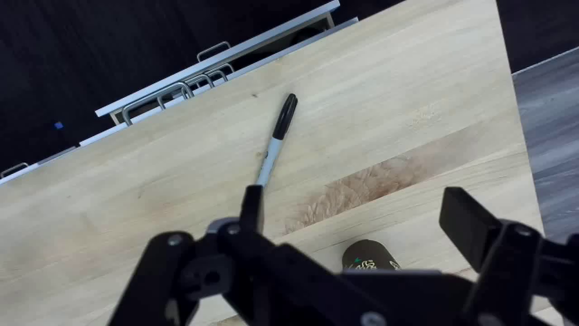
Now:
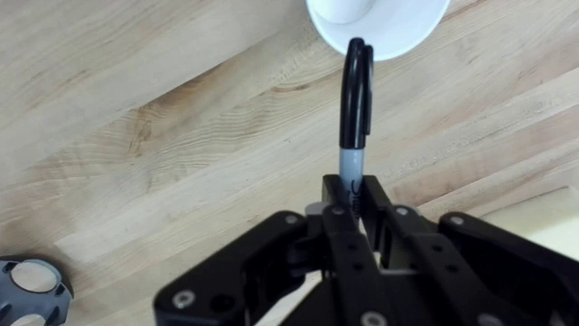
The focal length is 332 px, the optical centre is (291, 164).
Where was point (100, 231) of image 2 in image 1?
out of view
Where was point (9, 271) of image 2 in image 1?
out of view
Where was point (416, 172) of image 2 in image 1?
out of view
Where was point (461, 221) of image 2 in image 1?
on the gripper
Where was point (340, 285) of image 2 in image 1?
on the gripper
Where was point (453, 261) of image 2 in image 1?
on the gripper
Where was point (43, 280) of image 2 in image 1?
out of view
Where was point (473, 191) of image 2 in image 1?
out of view
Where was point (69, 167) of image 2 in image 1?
out of view
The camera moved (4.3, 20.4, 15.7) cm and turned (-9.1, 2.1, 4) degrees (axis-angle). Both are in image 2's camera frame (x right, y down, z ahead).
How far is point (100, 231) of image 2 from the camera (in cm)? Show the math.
Match in image 1: out of view, so can't triangulate
Estimated depth ≈ 37.9 cm
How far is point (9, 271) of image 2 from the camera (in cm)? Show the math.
Match in image 1: out of view, so can't triangulate
Estimated depth ≈ 38.5 cm
